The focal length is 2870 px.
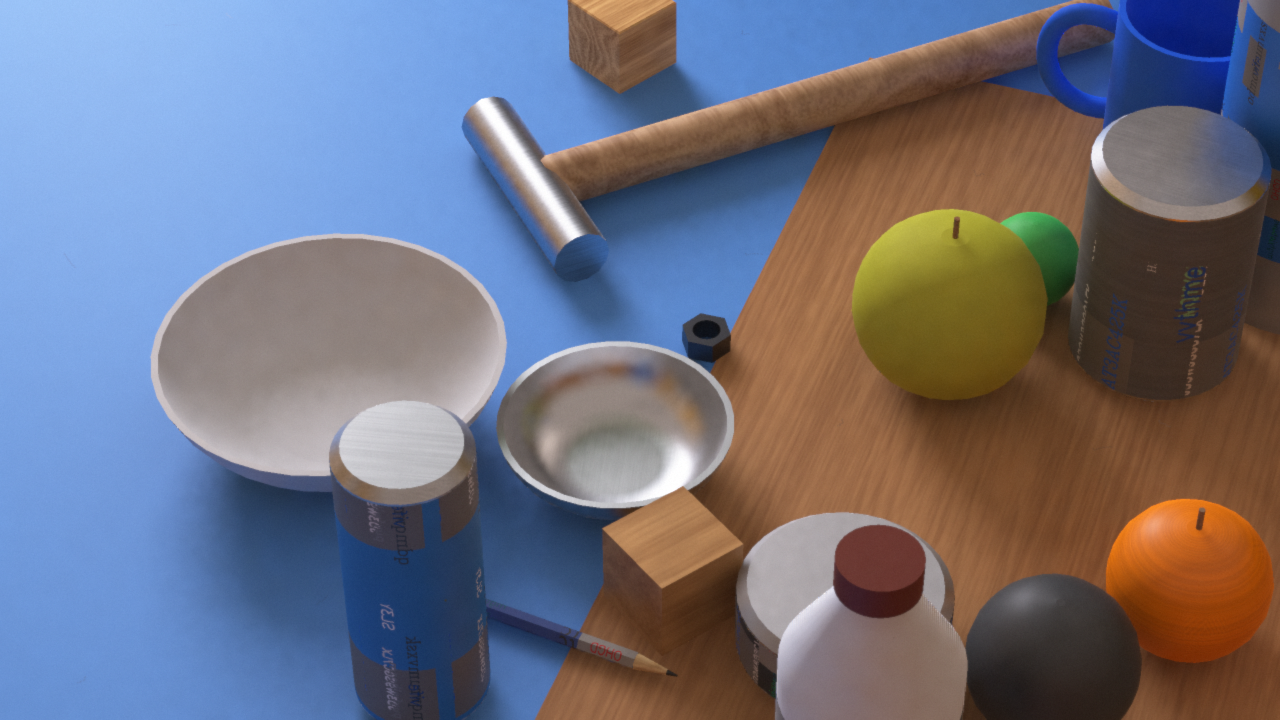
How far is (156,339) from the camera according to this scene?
1.21 meters

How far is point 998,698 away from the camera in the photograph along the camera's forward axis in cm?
106.5

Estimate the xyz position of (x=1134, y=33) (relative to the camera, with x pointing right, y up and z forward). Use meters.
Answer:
(0.221, 0.146, 1.283)

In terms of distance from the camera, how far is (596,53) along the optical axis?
1.39m

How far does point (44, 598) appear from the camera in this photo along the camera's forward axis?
1.16 m

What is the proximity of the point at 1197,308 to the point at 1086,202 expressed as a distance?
6.4cm

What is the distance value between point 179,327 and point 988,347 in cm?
34.3

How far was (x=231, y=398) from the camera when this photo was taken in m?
1.23

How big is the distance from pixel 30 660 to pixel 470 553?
20.3cm

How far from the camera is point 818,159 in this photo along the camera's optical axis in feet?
4.46

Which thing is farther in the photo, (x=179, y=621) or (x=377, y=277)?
(x=377, y=277)

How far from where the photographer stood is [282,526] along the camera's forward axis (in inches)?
46.73

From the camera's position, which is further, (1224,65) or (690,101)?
(690,101)

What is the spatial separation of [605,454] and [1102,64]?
14.41 inches

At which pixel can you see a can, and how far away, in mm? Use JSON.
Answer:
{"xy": [1167, 252], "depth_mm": 1174}

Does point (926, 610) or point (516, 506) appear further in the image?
point (516, 506)

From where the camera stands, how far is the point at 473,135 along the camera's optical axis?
1346mm

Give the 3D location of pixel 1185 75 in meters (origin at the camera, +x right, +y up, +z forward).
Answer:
(0.243, 0.127, 1.275)
